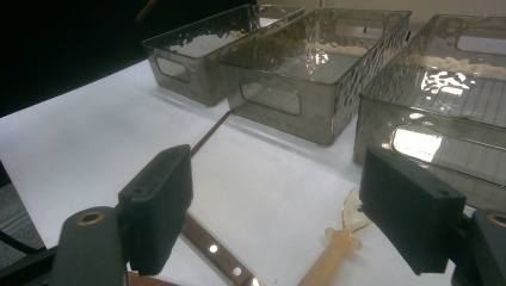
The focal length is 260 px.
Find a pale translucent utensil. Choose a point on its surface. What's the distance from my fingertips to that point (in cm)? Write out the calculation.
Where the fingertips would meet: at (272, 163), depth ≈ 11.2 cm
Pale translucent utensil: at (320, 274), depth ≈ 17.3 cm
Forward = object depth − fingertip depth = 17.3 − 11.2 = 6.1 cm
Right of the fingertips ≈ 3.7 cm
Down from the fingertips ≈ 7.9 cm
Total distance = √(forward² + right² + down²) = √(6.1² + 3.7² + 7.9²) = 10.6 cm
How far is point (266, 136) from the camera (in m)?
0.317
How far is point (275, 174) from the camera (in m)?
0.267
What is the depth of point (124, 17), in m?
0.649
